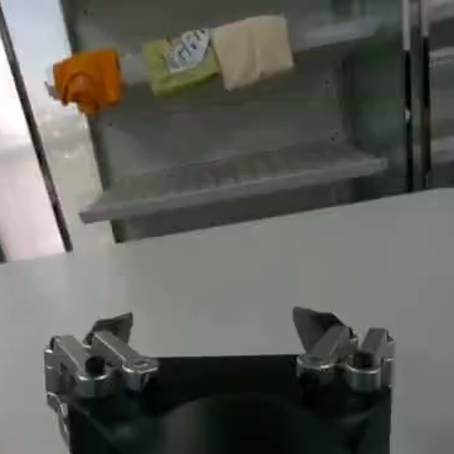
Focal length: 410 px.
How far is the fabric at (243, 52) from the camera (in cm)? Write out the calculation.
Real size ≈ 18.8 cm
Opposite edges: (218, 60), (288, 40)
Size in the image = sqrt((288 - 218)^2 + (60 - 40)^2) = 73 px
Distance from the camera = focal length * real size / size in the image = 410 * 18.8 / 73 = 105.6 cm
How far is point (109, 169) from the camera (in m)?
1.562
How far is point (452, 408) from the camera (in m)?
0.245
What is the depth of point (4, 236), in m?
1.941
